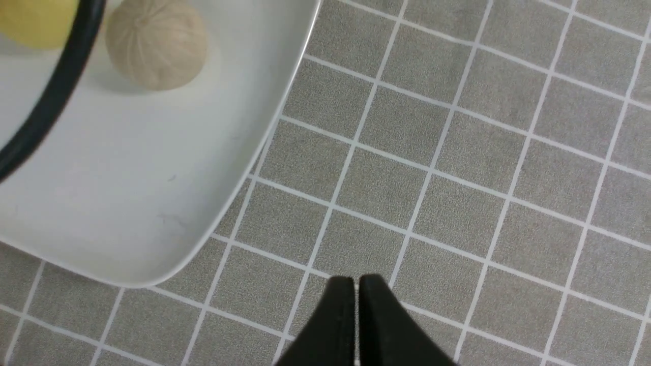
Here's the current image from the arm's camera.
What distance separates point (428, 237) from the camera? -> 0.277 metres.
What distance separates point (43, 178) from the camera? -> 0.268 metres.
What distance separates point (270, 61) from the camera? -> 0.276 metres.
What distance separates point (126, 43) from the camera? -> 0.238 metres.
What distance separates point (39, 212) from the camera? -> 0.266 metres.
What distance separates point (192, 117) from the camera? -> 0.272 metres.
